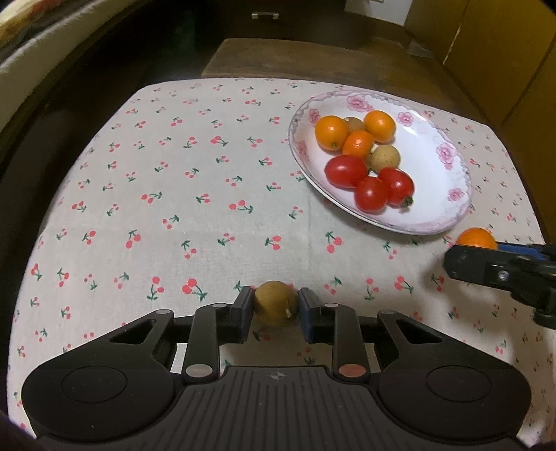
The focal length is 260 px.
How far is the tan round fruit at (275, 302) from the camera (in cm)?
15.3
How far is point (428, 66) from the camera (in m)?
0.85
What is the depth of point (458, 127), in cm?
28.9
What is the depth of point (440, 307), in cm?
17.9
